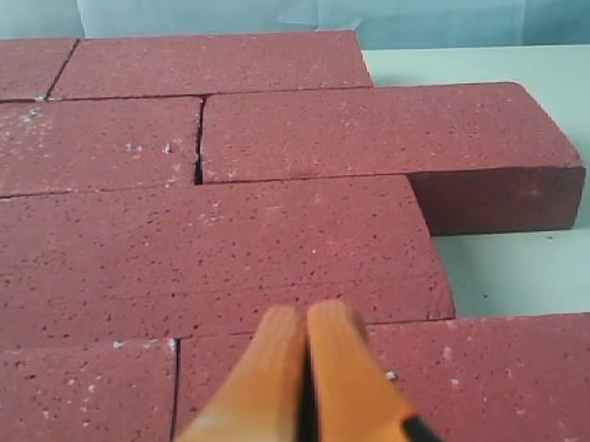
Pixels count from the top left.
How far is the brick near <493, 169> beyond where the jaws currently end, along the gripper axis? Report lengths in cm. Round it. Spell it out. twenty-eight centimetres
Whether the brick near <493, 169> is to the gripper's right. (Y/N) Y
